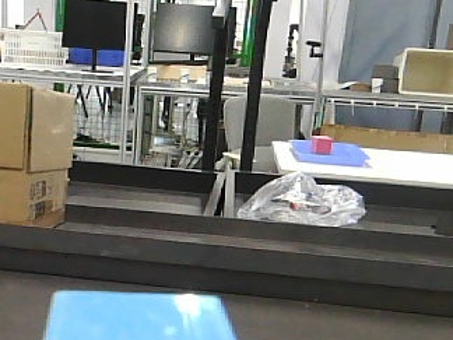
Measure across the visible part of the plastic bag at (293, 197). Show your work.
Physical size ≈ 24.5 cm
Edges: (255, 194), (362, 204)
Size in pixels = √((362 − 255)² + (204 − 194)²) = 107 px
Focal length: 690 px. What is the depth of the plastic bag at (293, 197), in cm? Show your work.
Depth = focal length × physical size / size in pixels = 690 × 24.5 / 107 = 158.0 cm
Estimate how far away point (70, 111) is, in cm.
119.5
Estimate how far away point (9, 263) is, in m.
1.051
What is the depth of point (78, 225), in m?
1.194
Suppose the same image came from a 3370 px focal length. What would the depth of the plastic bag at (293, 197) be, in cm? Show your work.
Depth = focal length × physical size / size in pixels = 3370 × 24.5 / 107 = 771.6 cm
